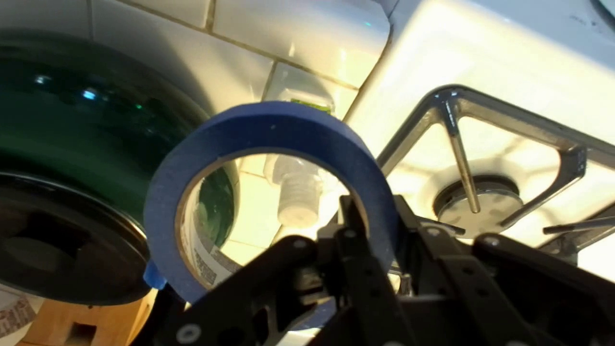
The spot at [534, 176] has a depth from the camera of 32.5 centimetres.
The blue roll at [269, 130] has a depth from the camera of 12.3 centimetres.
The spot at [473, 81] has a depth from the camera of 23.4 centimetres.
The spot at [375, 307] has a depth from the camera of 8.3 centimetres.
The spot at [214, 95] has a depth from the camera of 24.5 centimetres.
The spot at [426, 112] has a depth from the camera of 24.7 centimetres.
